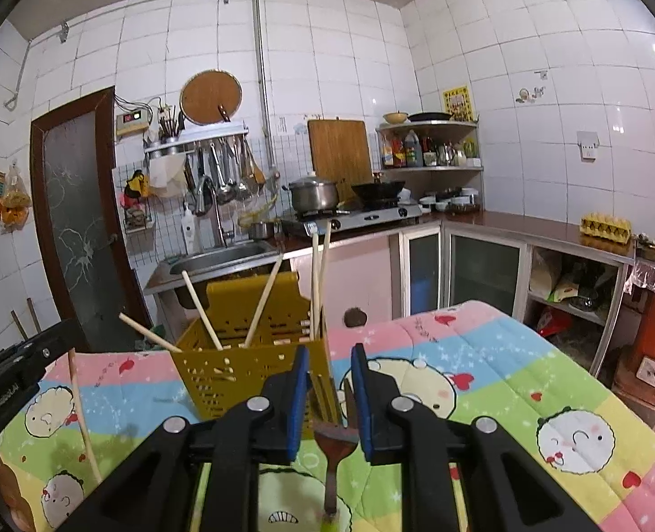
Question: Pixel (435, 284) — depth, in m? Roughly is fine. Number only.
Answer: 1.57

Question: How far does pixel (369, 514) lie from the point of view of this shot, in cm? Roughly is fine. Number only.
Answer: 16

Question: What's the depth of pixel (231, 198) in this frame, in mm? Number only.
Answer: 1415

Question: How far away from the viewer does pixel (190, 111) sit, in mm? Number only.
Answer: 1254

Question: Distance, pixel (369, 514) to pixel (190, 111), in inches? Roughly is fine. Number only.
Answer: 69

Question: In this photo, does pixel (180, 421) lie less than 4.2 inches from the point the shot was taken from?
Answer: yes

